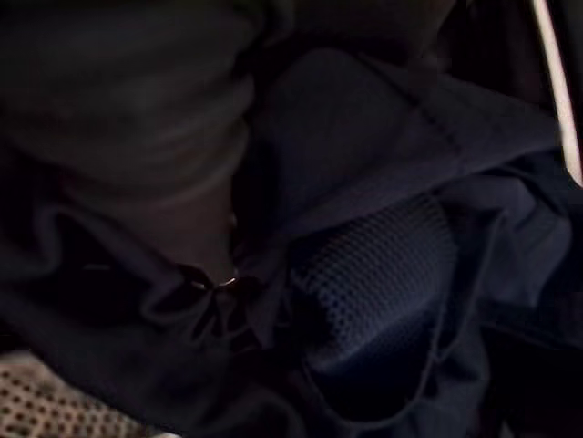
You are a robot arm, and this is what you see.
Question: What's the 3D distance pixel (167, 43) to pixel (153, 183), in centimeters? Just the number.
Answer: 2.8

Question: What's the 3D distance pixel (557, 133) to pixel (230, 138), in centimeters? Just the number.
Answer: 8.5

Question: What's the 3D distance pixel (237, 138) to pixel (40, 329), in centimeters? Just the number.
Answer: 6.6

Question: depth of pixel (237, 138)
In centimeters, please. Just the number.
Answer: 7.1

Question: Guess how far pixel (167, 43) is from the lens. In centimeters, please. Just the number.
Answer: 5.0

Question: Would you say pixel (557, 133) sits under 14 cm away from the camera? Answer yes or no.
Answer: yes

